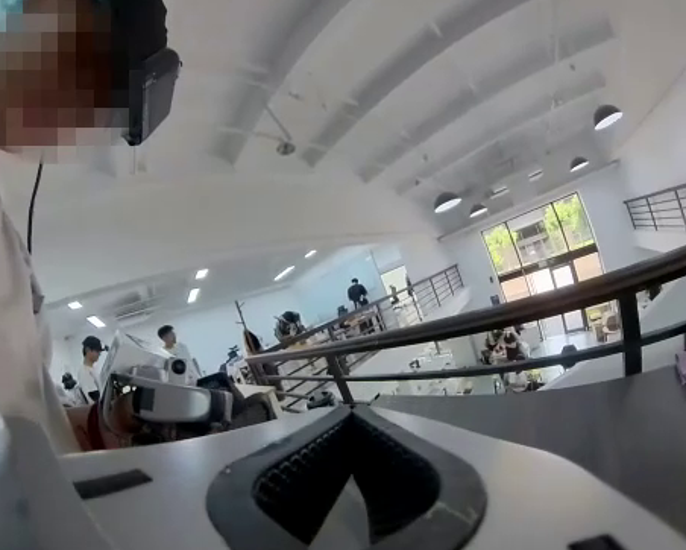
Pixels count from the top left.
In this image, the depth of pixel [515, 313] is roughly 593 mm.
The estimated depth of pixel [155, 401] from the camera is 146 mm.
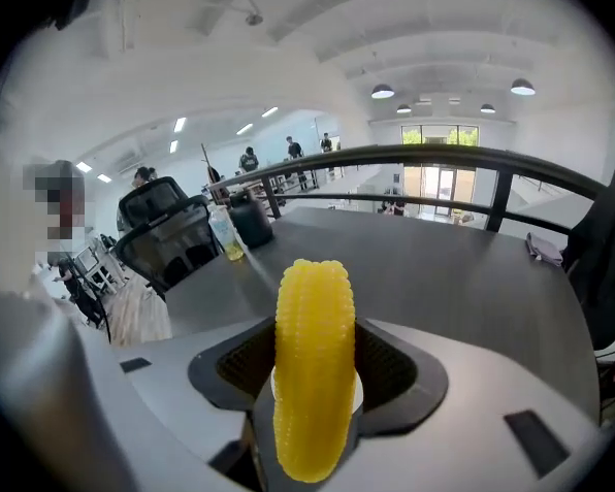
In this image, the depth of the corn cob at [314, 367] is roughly 72 mm.
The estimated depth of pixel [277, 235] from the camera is 644 mm.
